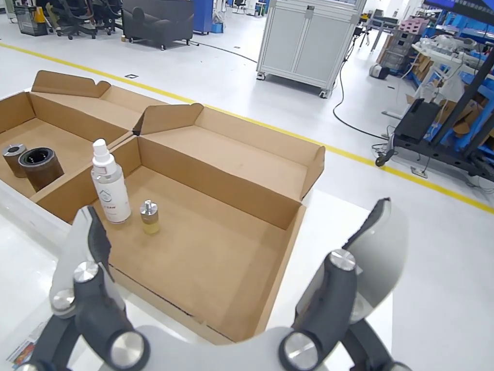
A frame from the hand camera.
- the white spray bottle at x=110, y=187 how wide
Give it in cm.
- About 3.9 cm
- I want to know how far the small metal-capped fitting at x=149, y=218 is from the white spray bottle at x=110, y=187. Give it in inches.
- About 2.7 in
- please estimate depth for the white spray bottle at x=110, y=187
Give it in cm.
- About 31.3 cm
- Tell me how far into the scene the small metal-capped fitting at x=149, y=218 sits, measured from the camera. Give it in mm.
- About 335 mm
